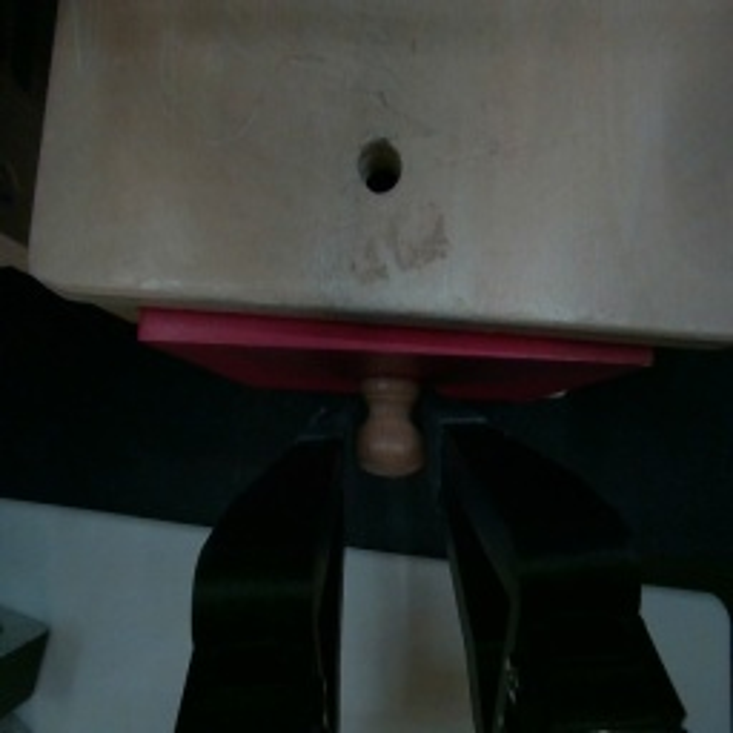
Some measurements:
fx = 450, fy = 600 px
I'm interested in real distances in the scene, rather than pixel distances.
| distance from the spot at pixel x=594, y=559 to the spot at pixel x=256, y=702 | 0.06 m |
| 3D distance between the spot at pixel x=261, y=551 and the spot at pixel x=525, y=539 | 0.04 m |
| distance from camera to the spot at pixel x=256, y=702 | 0.07 m |
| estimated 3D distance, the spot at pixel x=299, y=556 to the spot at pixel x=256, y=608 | 0.01 m |
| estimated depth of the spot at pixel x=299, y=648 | 0.07 m |
